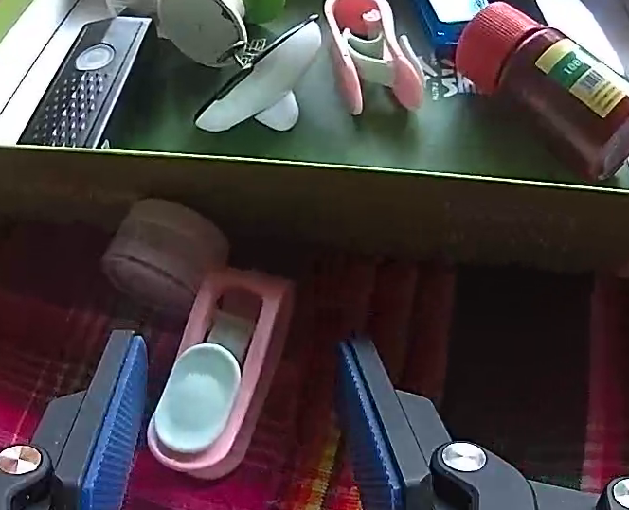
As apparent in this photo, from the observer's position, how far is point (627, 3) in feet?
0.654

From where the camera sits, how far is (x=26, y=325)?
14.5cm

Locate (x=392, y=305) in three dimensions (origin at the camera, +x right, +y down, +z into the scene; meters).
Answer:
(0.019, 0.013, 0.144)

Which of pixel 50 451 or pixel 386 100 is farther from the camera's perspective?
pixel 386 100

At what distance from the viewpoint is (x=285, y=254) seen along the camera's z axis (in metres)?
0.151

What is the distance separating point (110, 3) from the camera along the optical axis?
0.198 meters

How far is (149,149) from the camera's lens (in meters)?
0.174

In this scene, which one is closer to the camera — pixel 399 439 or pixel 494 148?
pixel 399 439

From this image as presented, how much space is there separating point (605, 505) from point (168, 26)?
7.32 inches

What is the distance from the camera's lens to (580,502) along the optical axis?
0.251 feet

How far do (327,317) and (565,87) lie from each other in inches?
3.40

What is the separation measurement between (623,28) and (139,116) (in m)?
0.188

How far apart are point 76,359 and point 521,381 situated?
4.35 inches

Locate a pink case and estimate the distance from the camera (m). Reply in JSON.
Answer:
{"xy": [224, 372], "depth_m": 0.114}

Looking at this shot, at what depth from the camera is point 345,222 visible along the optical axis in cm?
13.5

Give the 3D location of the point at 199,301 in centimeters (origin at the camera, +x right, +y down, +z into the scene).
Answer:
(-2.5, 1.0, 12.4)

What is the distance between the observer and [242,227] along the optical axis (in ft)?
0.469
